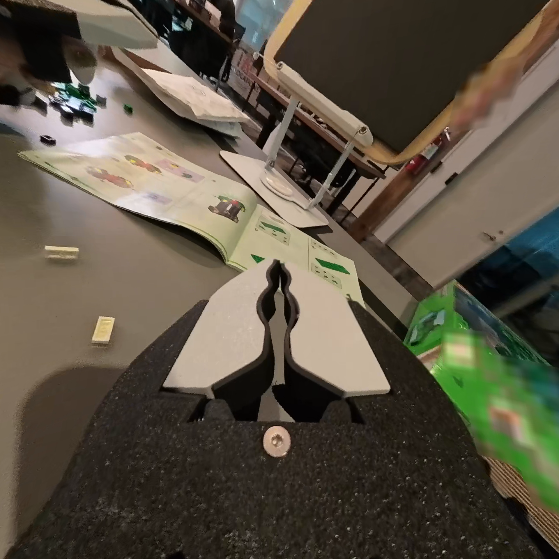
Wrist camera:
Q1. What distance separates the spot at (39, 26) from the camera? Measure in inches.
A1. Around 6 in.

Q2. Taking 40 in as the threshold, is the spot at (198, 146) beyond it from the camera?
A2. no

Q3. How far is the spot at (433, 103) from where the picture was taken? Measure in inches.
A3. It's 12 in away.

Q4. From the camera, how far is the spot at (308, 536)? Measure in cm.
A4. Its depth is about 4 cm.

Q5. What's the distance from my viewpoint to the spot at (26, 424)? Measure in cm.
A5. Depth: 10 cm.

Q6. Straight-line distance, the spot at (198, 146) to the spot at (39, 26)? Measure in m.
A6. I'd say 0.28 m.

